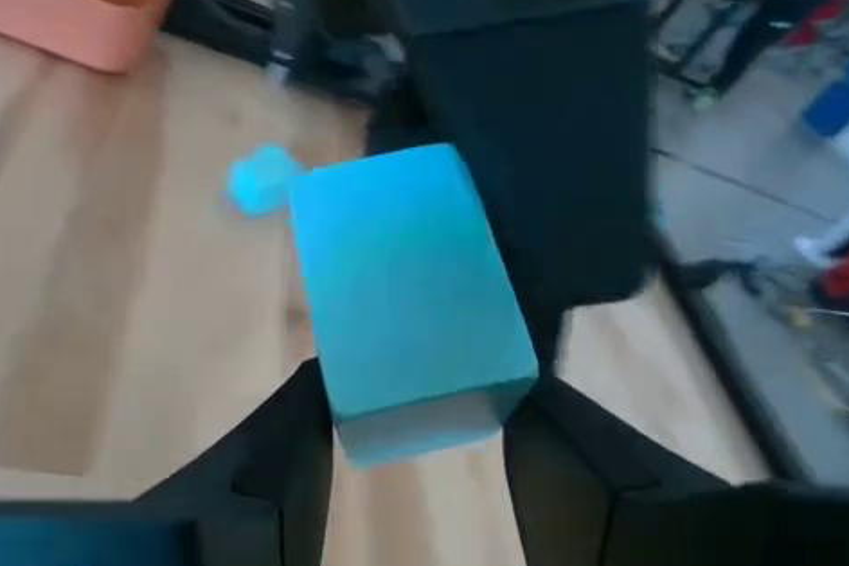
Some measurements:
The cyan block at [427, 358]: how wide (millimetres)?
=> 29 millimetres
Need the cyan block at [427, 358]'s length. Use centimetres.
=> 5.0 centimetres
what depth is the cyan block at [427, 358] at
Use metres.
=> 0.081 metres
